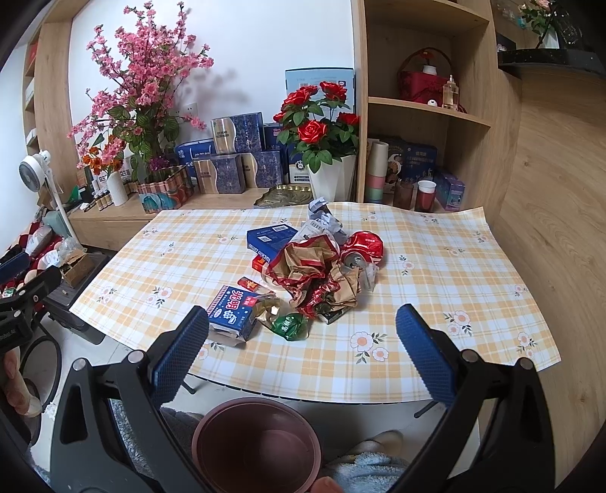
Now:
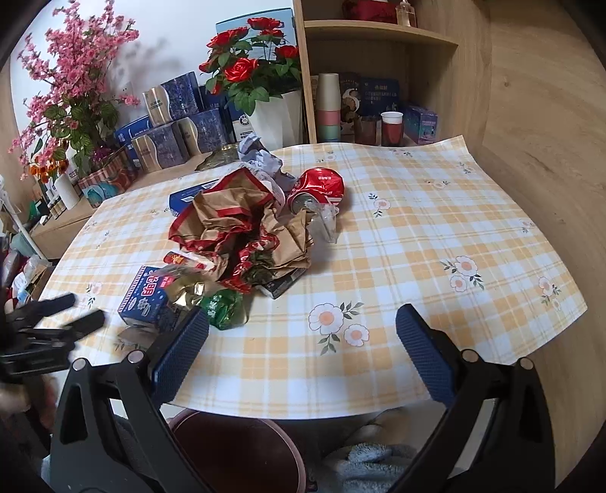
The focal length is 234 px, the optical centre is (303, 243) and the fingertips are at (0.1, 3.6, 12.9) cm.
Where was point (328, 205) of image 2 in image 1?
[371, 264]
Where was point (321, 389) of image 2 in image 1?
[354, 385]
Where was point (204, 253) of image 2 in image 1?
[289, 288]
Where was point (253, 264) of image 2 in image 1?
[322, 300]
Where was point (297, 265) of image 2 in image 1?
[348, 304]
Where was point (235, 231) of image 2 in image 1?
[313, 277]
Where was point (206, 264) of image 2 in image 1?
[276, 292]
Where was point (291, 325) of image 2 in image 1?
[338, 343]
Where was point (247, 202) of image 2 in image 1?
[323, 258]
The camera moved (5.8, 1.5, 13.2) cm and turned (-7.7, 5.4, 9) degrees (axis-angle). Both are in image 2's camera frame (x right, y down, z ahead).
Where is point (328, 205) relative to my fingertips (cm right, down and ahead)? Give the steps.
In image 1: (371, 264)
Lens distortion: too large to triangulate
Estimated depth ≈ 32.9 cm
Right of the camera = (x − centre x) × depth / focal length = (328 − 303) × 32.9 / 234 = 3.5 cm
Down from the camera = (y − centre y) × depth / focal length = (205 − 243) × 32.9 / 234 = -5.3 cm
Offset = (right, down, depth) − fingertips = (3.5, -5.3, 32.9) − (0.1, 3.6, 12.9) = (3.4, -8.9, 20.0) cm
Between the fingers? no
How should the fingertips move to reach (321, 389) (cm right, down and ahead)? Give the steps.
In image 1: (354, 385)
Lens distortion: too large to triangulate
Estimated depth ≈ 19.3 cm
Right of the camera ≈ 1.7 cm
Down from the camera ≈ 14.1 cm
Offset = (right, down, depth) − fingertips = (1.7, 14.1, 19.3) − (0.1, 3.6, 12.9) = (1.6, 10.5, 6.4) cm
Between the fingers? no
